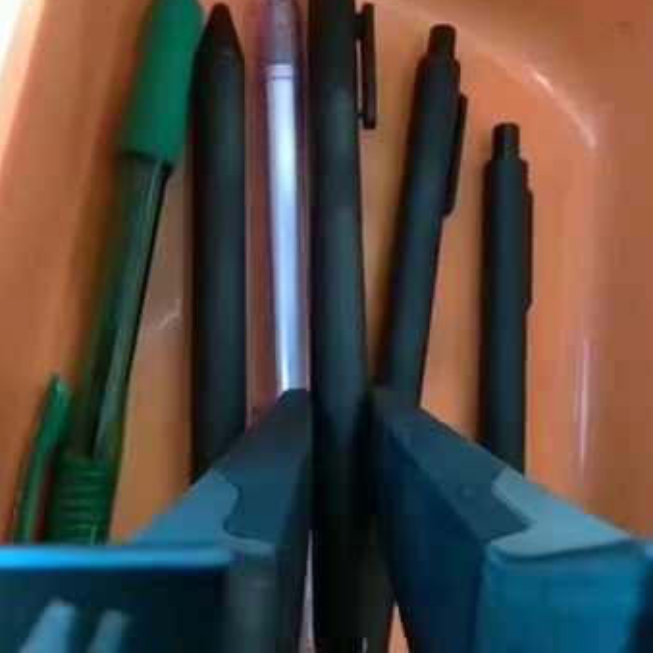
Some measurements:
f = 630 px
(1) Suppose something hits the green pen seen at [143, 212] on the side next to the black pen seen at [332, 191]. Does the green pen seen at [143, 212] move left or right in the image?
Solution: Left.
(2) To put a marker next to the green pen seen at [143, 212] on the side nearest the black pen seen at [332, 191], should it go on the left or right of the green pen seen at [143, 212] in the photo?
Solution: Right.
